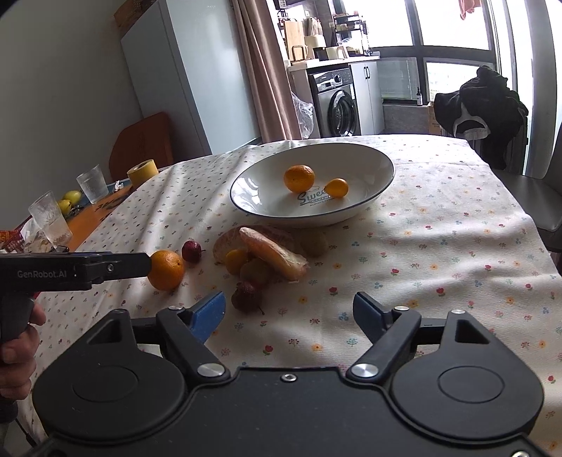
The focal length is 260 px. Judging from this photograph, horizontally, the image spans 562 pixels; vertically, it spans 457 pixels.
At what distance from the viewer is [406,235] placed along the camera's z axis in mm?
239

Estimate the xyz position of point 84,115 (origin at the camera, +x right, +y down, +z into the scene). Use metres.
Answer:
(-1.054, -0.599, 0.941)

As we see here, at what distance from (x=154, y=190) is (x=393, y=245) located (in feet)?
1.628

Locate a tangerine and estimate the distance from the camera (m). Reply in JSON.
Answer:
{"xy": [299, 178], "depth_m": 0.324}

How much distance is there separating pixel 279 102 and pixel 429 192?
1.154m

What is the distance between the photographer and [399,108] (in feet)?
7.593

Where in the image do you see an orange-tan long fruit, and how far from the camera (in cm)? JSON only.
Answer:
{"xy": [274, 252], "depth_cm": 21.2}

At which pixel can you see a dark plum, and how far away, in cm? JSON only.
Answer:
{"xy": [246, 296], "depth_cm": 20.1}

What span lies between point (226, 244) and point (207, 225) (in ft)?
0.276

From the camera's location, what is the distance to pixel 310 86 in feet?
4.836

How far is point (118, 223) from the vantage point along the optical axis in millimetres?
428

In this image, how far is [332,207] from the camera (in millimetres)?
303

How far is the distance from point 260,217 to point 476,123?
3.543ft

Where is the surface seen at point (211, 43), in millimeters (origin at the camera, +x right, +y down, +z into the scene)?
(-343, -832, 904)

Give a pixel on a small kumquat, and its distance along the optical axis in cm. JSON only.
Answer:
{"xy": [236, 260], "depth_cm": 23.9}

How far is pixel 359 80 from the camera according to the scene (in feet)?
6.375

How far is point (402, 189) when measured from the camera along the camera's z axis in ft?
1.015

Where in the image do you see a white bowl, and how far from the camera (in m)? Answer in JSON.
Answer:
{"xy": [382, 165], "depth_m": 0.306}

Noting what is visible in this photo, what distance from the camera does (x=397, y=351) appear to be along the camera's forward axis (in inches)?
2.50

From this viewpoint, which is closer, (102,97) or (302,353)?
(302,353)

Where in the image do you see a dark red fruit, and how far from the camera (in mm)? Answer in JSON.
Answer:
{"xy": [191, 250], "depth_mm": 272}

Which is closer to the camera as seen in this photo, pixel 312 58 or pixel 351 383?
pixel 351 383

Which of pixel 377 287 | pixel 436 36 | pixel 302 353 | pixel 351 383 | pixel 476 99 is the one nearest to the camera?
pixel 351 383
